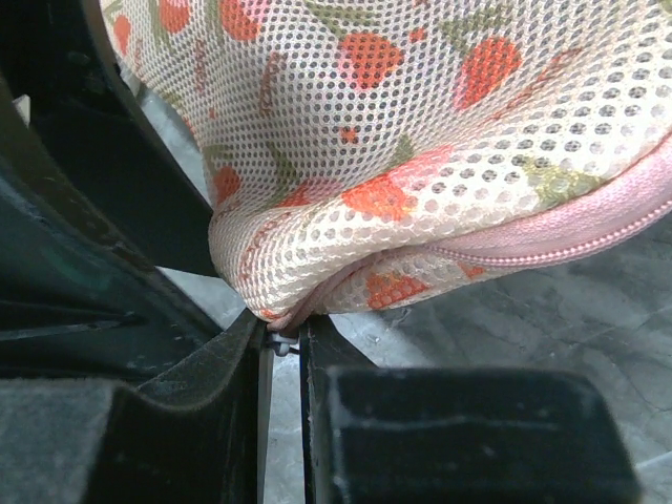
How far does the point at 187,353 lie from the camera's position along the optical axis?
122 millimetres

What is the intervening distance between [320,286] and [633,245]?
117 millimetres

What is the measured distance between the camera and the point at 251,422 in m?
0.095

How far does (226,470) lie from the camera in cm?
6.7

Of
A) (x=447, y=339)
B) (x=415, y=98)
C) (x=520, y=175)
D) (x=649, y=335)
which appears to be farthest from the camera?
(x=447, y=339)

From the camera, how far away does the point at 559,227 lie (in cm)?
8.9

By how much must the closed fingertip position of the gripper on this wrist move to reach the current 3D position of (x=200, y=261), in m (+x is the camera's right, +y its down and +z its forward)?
(-0.037, -0.014, 0.025)

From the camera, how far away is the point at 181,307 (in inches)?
4.45

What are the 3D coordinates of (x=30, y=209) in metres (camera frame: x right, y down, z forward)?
(-0.056, -0.008, 0.080)

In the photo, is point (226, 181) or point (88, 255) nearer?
point (88, 255)

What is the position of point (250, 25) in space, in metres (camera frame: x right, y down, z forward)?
(-0.029, -0.077, 0.153)

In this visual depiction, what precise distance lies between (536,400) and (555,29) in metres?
0.111

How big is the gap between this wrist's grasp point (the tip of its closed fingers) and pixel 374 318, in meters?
0.058

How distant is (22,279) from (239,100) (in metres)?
0.095

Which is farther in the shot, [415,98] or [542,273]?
[542,273]

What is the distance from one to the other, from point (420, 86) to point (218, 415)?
0.359ft

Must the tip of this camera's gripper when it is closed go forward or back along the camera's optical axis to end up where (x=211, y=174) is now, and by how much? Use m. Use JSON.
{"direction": "forward", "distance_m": 0.026}

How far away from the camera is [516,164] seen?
0.088 m

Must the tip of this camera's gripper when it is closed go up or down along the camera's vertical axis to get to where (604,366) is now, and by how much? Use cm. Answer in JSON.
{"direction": "down", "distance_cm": 2.1}

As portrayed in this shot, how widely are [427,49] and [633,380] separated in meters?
0.127

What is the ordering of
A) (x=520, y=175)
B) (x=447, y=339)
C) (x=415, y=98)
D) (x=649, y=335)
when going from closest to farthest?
(x=520, y=175) < (x=415, y=98) < (x=649, y=335) < (x=447, y=339)

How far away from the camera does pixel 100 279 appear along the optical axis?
10.2cm

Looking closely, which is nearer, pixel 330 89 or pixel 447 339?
pixel 330 89

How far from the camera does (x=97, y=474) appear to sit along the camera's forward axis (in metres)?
0.033

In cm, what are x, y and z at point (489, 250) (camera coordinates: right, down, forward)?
(3.3, 0.0, 10.0)

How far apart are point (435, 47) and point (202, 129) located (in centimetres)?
9.5

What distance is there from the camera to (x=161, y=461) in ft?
0.151
